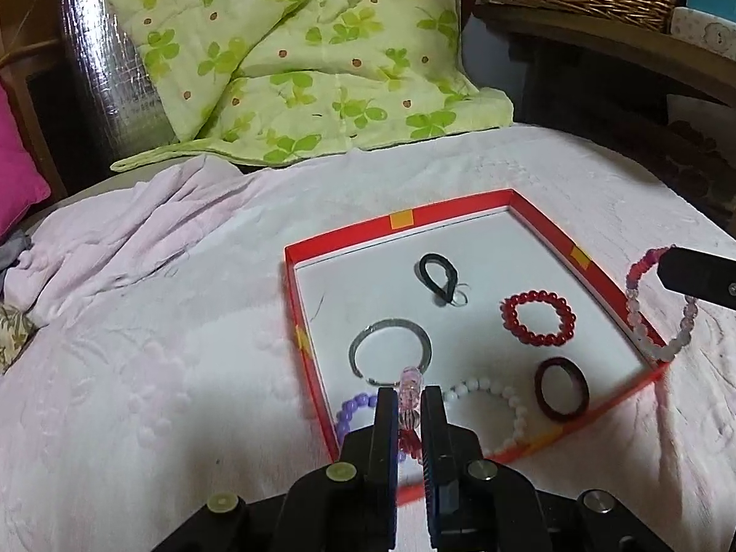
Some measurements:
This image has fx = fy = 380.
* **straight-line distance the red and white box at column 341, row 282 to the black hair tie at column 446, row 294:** 100mm
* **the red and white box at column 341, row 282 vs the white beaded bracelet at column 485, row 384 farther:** the red and white box
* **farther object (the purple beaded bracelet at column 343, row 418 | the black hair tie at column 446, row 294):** the black hair tie
